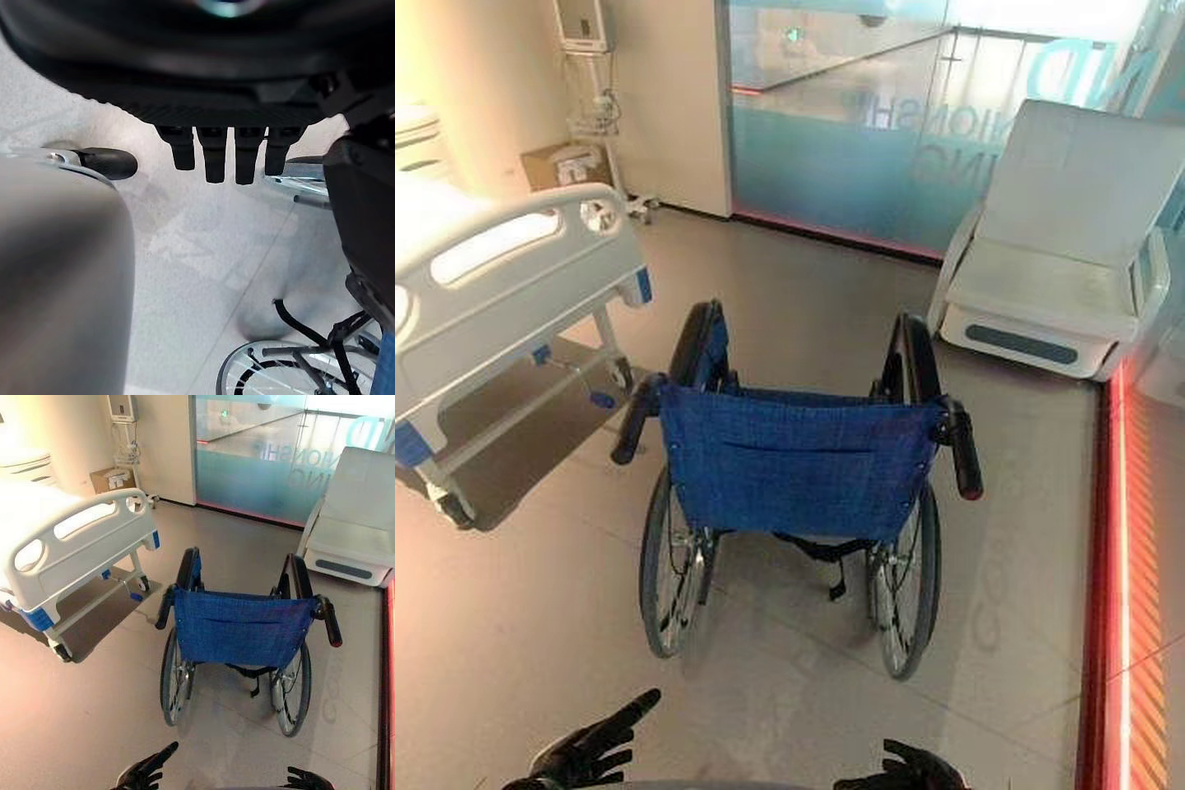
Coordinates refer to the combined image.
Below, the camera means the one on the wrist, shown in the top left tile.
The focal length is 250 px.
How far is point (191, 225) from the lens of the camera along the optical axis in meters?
0.61

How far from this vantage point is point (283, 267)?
0.67m

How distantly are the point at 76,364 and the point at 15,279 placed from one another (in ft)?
0.21

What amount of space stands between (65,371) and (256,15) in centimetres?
19.8

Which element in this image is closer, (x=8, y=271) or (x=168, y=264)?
(x=8, y=271)

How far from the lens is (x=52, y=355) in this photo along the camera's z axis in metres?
0.15

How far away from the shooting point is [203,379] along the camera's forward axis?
0.65 m

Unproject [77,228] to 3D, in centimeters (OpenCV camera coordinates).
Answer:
(-8.7, 2.3, 19.6)

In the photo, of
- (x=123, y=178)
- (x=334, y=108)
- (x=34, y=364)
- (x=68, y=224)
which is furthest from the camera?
(x=123, y=178)

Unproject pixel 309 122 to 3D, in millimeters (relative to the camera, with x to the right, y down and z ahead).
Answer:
(36, -24, 76)

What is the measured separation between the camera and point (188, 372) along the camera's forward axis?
0.65 m

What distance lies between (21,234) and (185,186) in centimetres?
43.9

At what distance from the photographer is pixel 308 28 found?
0.04 metres

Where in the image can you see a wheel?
[284, 370]

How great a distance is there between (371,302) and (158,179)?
515 mm

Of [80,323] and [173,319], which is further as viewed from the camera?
[173,319]

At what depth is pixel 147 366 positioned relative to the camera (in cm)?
63.1

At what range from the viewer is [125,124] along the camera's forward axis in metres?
0.55
